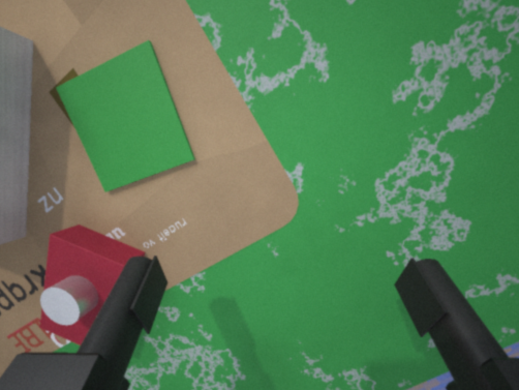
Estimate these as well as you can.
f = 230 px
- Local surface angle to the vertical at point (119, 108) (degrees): 90
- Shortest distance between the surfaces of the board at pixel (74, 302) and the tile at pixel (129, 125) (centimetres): 3
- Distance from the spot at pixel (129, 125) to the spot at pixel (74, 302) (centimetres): 10
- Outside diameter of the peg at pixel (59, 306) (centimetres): 2
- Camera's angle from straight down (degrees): 12
